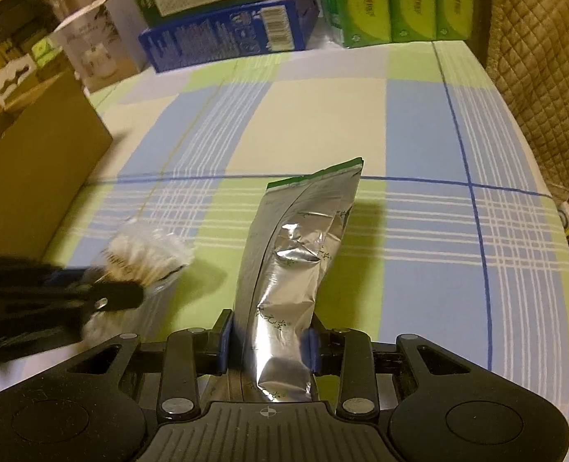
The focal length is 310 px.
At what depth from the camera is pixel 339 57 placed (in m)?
0.384

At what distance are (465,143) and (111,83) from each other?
0.635 metres

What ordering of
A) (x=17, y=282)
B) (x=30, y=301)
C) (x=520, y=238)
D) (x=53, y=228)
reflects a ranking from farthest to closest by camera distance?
1. (x=53, y=228)
2. (x=520, y=238)
3. (x=17, y=282)
4. (x=30, y=301)

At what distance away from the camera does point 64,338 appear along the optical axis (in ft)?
0.351

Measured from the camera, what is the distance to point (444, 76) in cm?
32.3

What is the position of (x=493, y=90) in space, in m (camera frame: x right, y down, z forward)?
(0.268, -0.180, 0.295)

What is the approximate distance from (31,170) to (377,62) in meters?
0.447

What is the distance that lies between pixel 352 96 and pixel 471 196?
17.8cm

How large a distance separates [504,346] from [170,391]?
0.632 feet

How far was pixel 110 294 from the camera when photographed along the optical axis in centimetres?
15.2

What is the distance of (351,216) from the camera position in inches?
9.02

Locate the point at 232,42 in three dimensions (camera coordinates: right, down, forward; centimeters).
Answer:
(-7.8, -29.9, 41.7)

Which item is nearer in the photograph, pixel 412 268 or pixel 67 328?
pixel 67 328

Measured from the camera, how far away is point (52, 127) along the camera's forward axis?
0.885ft

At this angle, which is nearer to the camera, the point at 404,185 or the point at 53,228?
the point at 404,185

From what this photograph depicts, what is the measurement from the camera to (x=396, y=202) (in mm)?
229

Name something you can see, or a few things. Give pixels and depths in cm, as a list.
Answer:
- cardboard box (32,180): 25.3 cm
- silver foil pouch (297,255): 12.7 cm

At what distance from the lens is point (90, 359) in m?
0.068
